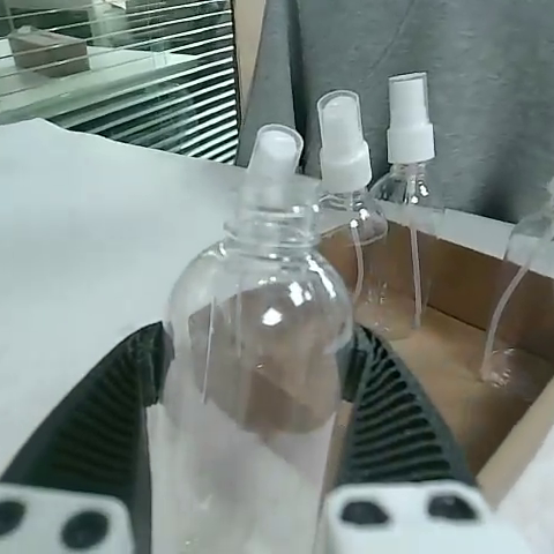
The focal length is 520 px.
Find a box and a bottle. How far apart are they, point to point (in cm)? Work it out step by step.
Box: at (469, 404), depth ~ 28.2 cm
Bottle: at (412, 207), depth ~ 27.3 cm
Difference in the image plane ~ 11.1 cm
Depth difference = 28.2 - 27.3 = 0.9 cm
Straight-line distance = sqrt(difference in the image plane**2 + depth difference**2) = sqrt(11.1**2 + 0.9**2) = 11.1 cm
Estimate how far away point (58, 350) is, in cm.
32.5
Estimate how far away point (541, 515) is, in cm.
23.0
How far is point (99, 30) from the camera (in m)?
0.82
